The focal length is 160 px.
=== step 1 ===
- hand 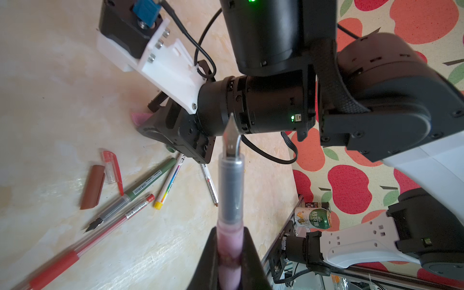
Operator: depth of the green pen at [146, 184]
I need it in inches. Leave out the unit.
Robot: 8.2
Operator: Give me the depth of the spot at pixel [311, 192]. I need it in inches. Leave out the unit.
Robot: 28.8
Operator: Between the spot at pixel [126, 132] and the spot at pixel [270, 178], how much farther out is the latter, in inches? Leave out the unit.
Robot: 12.1
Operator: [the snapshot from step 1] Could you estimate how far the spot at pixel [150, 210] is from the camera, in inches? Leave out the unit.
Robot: 8.6
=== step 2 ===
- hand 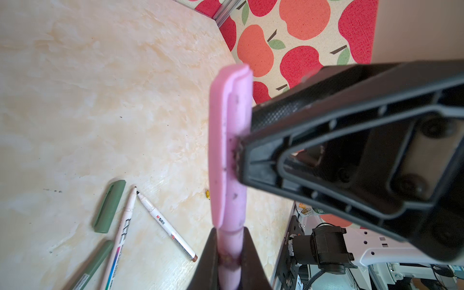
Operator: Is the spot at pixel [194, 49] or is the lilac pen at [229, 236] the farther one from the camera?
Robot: spot at pixel [194, 49]
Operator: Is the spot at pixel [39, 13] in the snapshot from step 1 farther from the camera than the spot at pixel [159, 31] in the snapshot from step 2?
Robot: no
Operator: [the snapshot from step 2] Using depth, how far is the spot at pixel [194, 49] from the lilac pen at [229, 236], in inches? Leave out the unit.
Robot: 19.4
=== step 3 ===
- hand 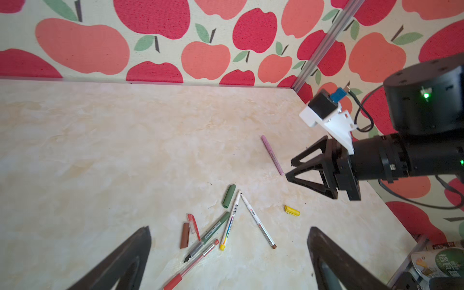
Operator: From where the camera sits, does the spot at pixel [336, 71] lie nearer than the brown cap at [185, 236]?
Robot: no
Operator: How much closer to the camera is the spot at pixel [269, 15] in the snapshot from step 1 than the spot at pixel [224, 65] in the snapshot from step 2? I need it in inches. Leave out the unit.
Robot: 18.3
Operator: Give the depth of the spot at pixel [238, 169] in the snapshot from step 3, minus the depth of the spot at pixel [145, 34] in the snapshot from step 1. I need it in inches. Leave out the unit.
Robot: 13.2
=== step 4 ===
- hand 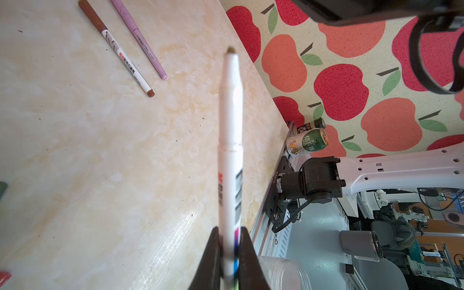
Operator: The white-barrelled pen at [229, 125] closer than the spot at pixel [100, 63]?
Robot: yes
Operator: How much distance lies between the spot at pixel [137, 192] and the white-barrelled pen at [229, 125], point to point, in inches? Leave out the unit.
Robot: 8.0
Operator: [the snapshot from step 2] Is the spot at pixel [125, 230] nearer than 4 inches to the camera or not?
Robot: no
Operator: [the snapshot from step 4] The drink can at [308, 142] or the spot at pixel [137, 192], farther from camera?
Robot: drink can at [308, 142]
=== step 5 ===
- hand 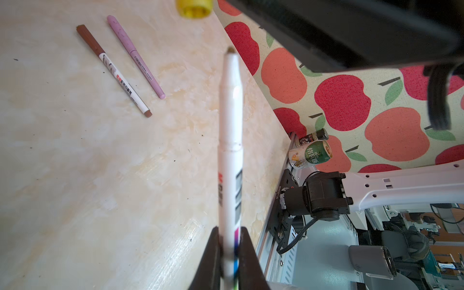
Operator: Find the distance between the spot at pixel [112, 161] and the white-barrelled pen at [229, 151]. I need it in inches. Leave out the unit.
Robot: 8.1
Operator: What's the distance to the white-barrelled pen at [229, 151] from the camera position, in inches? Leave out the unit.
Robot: 2.4
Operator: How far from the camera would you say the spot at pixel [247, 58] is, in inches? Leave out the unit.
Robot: 23.7
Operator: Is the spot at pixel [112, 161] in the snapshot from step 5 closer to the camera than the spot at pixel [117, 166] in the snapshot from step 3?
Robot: yes
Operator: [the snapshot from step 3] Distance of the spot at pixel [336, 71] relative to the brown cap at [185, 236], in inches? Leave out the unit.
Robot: 33.0
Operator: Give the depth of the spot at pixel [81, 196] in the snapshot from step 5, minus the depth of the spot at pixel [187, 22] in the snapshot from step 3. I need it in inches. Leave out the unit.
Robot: -12.2
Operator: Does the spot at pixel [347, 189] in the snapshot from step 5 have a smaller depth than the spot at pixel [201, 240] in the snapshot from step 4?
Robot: no
